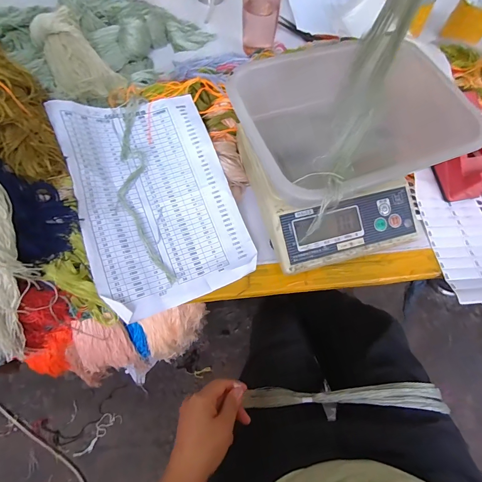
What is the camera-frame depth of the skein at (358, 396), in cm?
51.3
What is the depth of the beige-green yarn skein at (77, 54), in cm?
54.8
